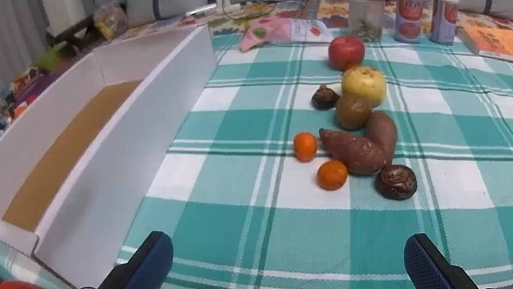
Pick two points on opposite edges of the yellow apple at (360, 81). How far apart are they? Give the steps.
Actual span: about 6.8 cm
Opposite edges: (343, 73), (386, 94)
Apparent span = sqrt((386 - 343)^2 + (94 - 73)^2) = 48 px
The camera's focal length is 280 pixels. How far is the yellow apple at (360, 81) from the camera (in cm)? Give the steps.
Depth = focal length * actual span / apparent span = 280 * 6.8 / 48 = 39.7 cm
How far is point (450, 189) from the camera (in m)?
0.277
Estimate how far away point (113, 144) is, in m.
0.253
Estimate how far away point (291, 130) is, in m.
0.379
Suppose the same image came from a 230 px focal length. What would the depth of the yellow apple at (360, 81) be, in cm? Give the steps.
Depth = focal length * actual span / apparent span = 230 * 6.8 / 48 = 32.6 cm
